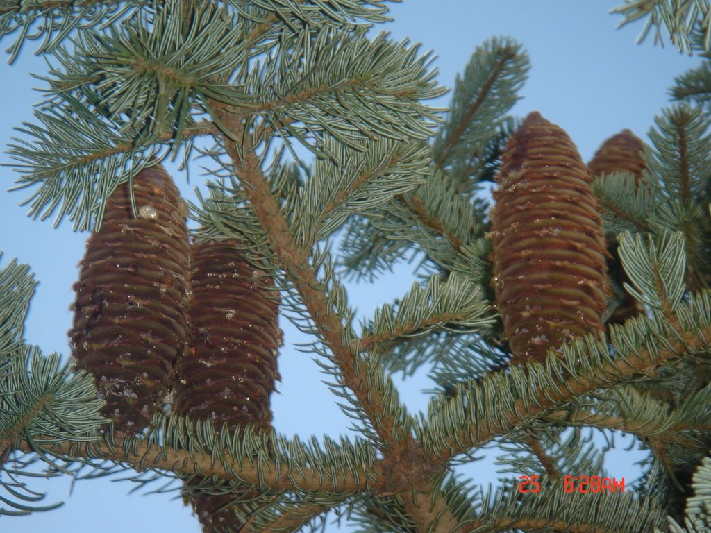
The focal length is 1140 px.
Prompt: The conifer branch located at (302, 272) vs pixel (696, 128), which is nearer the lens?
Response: The conifer branch located at (302, 272) is the nearer one.

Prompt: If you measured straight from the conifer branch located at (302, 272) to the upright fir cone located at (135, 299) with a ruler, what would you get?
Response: roughly 8.0 centimeters

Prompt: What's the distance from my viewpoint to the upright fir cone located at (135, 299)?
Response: The upright fir cone located at (135, 299) sits about 47.3 centimeters away.

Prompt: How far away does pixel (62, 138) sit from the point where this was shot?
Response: I'd estimate 40.7 centimeters.

